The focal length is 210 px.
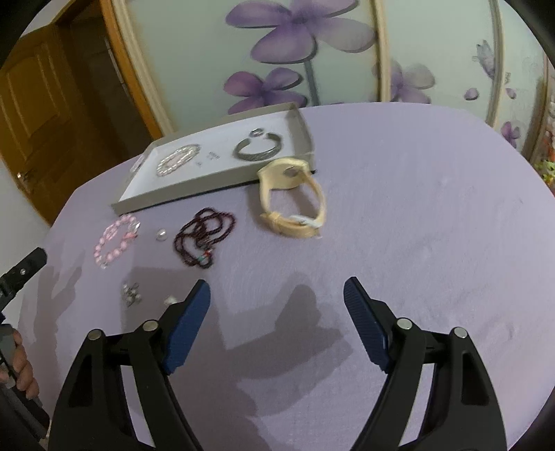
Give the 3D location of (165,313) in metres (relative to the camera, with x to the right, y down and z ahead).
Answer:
(-0.050, 0.039, 0.081)

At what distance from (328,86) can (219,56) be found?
38.0 centimetres

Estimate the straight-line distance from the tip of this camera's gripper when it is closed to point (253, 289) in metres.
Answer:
0.037

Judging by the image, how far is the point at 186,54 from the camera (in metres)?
0.479

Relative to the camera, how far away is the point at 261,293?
15.5 cm

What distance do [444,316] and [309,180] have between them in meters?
0.163

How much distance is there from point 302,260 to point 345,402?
11.4 centimetres

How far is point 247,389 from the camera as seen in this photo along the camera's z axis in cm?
11.0

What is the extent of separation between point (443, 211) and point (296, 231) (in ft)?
0.503

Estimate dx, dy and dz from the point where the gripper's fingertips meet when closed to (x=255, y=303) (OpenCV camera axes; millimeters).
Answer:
(-17, 21, 22)

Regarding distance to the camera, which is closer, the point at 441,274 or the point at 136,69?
the point at 441,274

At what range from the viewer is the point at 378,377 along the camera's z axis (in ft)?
0.325

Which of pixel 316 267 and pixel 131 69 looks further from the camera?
pixel 131 69

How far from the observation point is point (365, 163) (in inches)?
9.09

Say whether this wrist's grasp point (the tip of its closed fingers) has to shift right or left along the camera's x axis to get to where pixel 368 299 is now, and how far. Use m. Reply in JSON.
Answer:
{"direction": "right", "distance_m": 0.042}

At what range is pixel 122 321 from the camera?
0.153 meters

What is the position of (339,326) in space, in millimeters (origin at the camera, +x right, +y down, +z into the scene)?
(42, 68, 129)

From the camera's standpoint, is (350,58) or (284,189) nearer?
(284,189)

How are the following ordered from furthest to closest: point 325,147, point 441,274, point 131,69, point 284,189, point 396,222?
point 131,69, point 325,147, point 284,189, point 396,222, point 441,274

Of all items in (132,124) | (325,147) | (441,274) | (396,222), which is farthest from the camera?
(132,124)

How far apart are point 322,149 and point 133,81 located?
0.717 m

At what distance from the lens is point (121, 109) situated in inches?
58.11

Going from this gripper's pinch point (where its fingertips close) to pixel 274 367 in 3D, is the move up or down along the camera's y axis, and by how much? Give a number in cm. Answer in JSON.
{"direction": "down", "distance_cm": 5.7}

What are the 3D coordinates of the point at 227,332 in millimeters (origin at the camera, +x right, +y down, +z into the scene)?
(-36, 78, 139)

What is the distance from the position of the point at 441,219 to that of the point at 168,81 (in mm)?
812

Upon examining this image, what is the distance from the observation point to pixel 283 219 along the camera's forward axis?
0.172m

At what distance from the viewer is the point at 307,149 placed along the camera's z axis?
0.823ft
